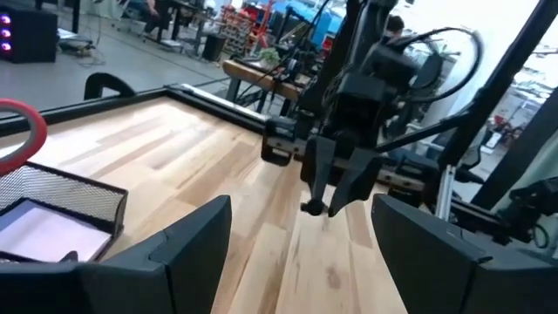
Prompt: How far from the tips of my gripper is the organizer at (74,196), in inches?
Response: 11.2 in

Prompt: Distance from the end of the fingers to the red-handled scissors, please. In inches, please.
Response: 7.5 in

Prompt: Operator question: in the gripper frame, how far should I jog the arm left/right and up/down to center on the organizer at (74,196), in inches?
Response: 8.7 in left, 3.1 in down

